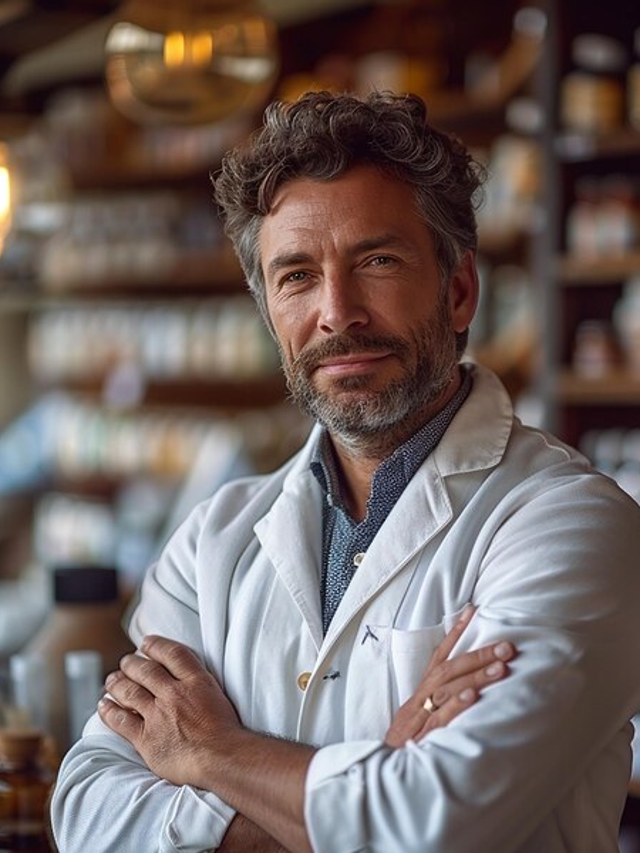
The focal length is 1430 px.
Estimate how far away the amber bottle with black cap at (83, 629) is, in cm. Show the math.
Edges: (116, 570), (55, 747)
Actual span ~ 30.6 cm
Span in the image = sqrt((116 - 55)**2 + (747 - 570)**2) = 187 px
Distance = focal length * actual span / span in the image = 1430 * 30.6 / 187 = 234.0 cm
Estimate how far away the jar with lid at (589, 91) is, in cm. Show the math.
Edges: (594, 33), (592, 136)
Actual span ~ 25.0 cm
Span in the image = sqrt((594 - 592)**2 + (136 - 33)**2) = 103 px
Distance = focal length * actual span / span in the image = 1430 * 25.0 / 103 = 347.1 cm
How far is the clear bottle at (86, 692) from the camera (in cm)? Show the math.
Edges: (72, 651), (78, 739)
Actual span ~ 13.6 cm
Span in the image = sqrt((78 - 72)**2 + (739 - 651)**2) = 88 px
Distance = focal length * actual span / span in the image = 1430 * 13.6 / 88 = 221.0 cm
